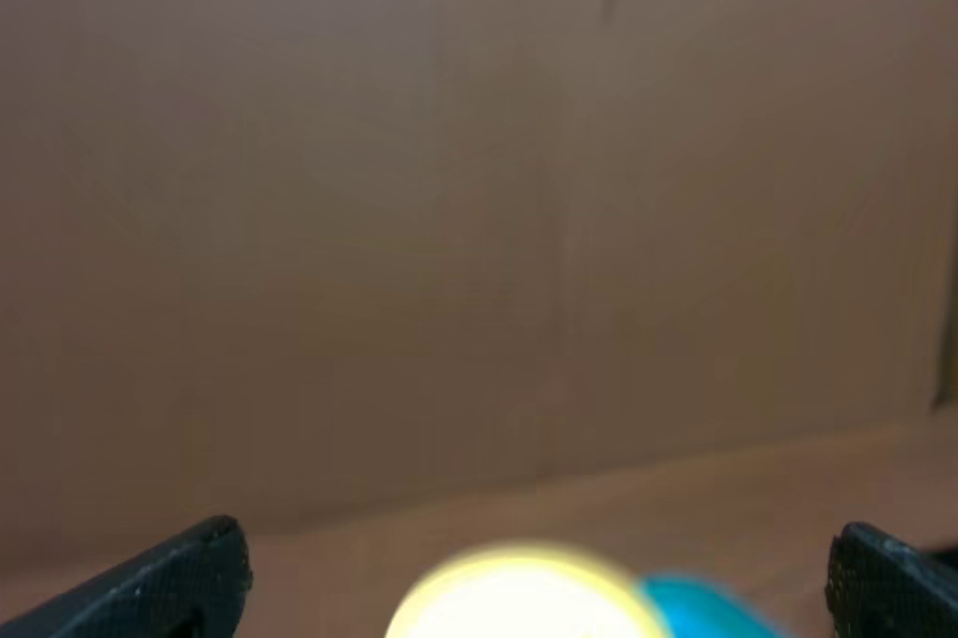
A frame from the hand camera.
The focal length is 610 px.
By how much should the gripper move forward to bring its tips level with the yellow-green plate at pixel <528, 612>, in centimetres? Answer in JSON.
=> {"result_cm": 23.0}
